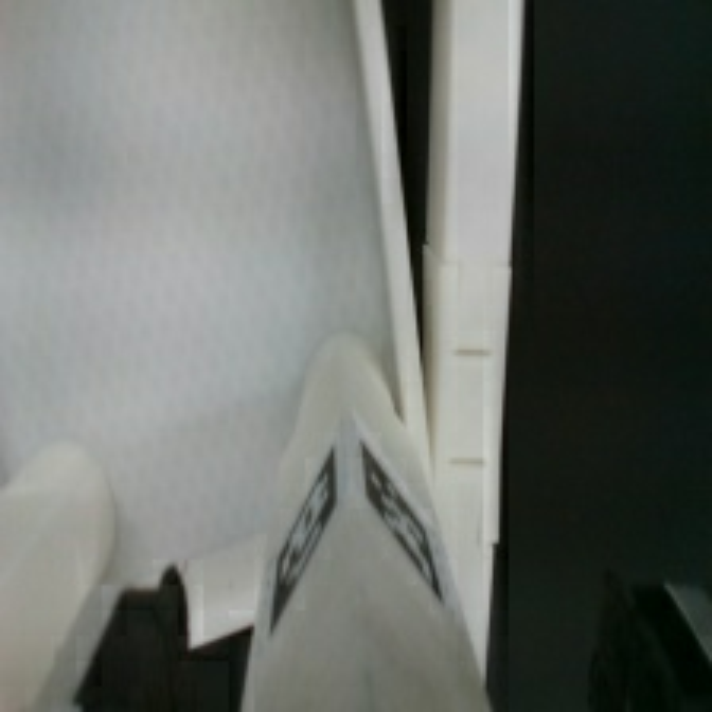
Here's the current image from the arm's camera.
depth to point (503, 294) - 153 mm
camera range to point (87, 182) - 167 mm
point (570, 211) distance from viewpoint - 180 mm
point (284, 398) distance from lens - 181 mm
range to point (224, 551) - 185 mm
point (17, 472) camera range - 179 mm
